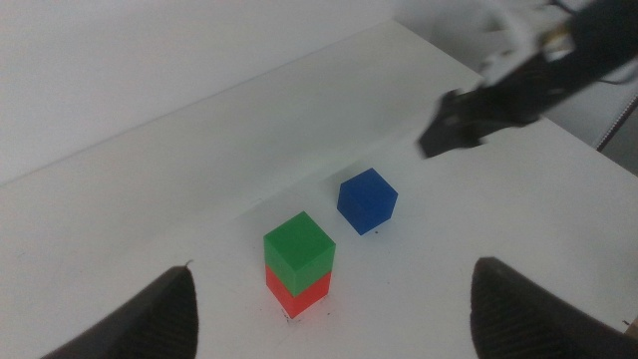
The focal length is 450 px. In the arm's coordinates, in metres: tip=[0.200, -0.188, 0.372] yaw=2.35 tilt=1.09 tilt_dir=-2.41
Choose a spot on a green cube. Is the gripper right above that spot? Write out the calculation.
Green cube: pixel (300, 245)
Spot straight below the gripper: below the picture
Error right in the picture: about -0.006 m
Error up in the picture: about 0.170 m
Picture right, in the arm's axes = (cos(yaw), sin(yaw)) = (cos(2.35), sin(2.35)) = (-0.703, 0.711)
Picture up, in the arm's axes = (-sin(yaw), cos(yaw)) = (-0.711, -0.703)
Move = error right * picture right + error up * picture up = -0.006 * (-0.703, 0.711) + 0.170 * (-0.711, -0.703) = (-0.117, -0.124) m
New position = tip + move = (0.200, -0.188) + (-0.117, -0.124) = (0.083, -0.312) m
Length of the move = sqrt((-0.117)^2 + (-0.124)^2) = 0.170 m
Lined up (within 0.02 m)? 0.170 >= 0.02, so no
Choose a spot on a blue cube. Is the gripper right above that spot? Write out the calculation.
Blue cube: pixel (369, 195)
Spot straight below the gripper: below the picture
Error right in the picture: about 0.075 m
Error up in the picture: about 0.271 m
Picture right, in the arm's axes = (cos(yaw), sin(yaw)) = (cos(2.35), sin(2.35)) = (-0.703, 0.711)
Picture up, in the arm's axes = (-sin(yaw), cos(yaw)) = (-0.711, -0.703)
Move = error right * picture right + error up * picture up = 0.075 * (-0.703, 0.711) + 0.271 * (-0.711, -0.703) = (-0.245, -0.137) m
New position = tip + move = (0.200, -0.188) + (-0.245, -0.137) = (-0.045, -0.325) m
Length of the move = sqrt((-0.245)^2 + (-0.137)^2) = 0.281 m
Lined up (within 0.02 m)? 0.281 >= 0.02, so no
